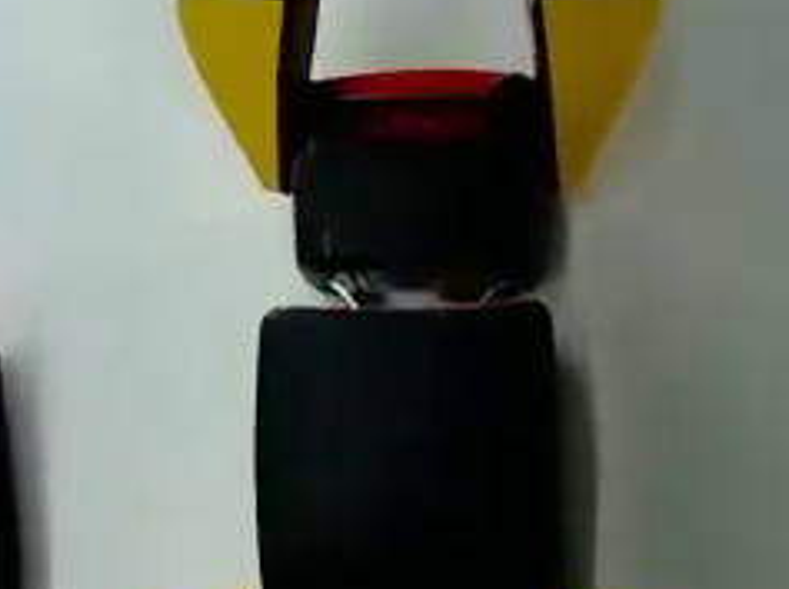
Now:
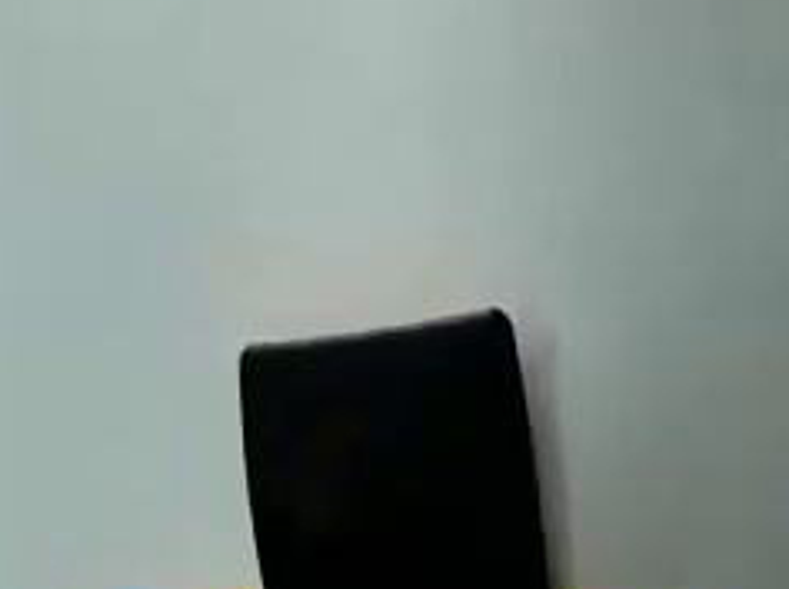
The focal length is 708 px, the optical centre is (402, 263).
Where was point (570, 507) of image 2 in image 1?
[53, 485]
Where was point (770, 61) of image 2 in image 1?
hidden
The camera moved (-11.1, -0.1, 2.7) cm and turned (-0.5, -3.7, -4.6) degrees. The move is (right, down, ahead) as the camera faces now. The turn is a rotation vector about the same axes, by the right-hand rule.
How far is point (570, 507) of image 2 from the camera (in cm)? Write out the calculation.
Same point in image 1: (53, 485)
Lens distortion: too large to triangulate
Depth ≈ 12.9 cm
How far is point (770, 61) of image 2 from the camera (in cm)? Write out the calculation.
Same point in image 1: hidden, so can't triangulate
Depth ≈ 16.0 cm
